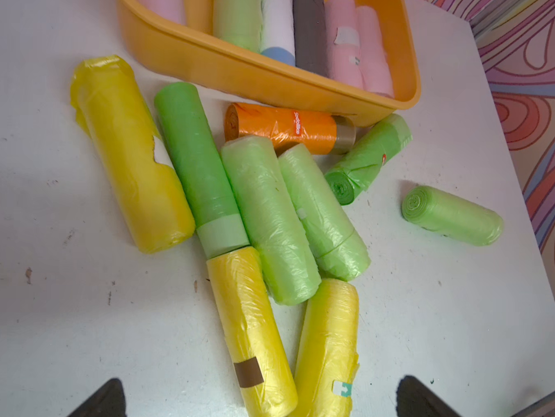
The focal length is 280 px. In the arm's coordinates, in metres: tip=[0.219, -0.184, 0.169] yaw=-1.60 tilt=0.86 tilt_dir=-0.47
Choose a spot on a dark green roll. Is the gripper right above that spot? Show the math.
Dark green roll: at (189, 141)
Where the gripper would land: (176, 354)
Gap right in the image ≈ -0.009 m (measured in the arm's xy plane; from this camera angle, the point appears right of the landing spot)
Gap up in the image ≈ 0.164 m
Image right, in the arm's axes = (cos(yaw), sin(yaw)) = (cos(-1.60), sin(-1.60)) = (-0.029, -1.000)
Image up, in the arm's axes = (-sin(yaw), cos(yaw)) = (1.000, -0.029)
Move = gap right × image right + gap up × image up = -0.009 × (-0.029, -1.000) + 0.164 × (1.000, -0.029) = (0.164, 0.004) m
Goal = tip + move = (0.219, -0.184) + (0.164, 0.004) = (0.383, -0.180) m
Distance to move = √(0.164² + 0.004²) = 0.164 m
Lined up (within 0.02 m)? 0.164 ≥ 0.02, so no
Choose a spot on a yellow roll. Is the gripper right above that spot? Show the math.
Yellow roll: at (113, 114)
Where the gripper would land: (176, 354)
Gap right in the image ≈ -0.068 m
Gap up in the image ≈ 0.165 m
Image right, in the arm's axes = (cos(yaw), sin(yaw)) = (cos(-1.60), sin(-1.60)) = (-0.029, -1.000)
Image up, in the arm's axes = (-sin(yaw), cos(yaw)) = (1.000, -0.029)
Move = gap right × image right + gap up × image up = -0.068 × (-0.029, -1.000) + 0.165 × (1.000, -0.029) = (0.167, 0.063) m
Goal = tip + move = (0.219, -0.184) + (0.167, 0.063) = (0.386, -0.121) m
Distance to move = √(0.167² + 0.063²) = 0.178 m
Lined up (within 0.02 m)? 0.178 ≥ 0.02, so no
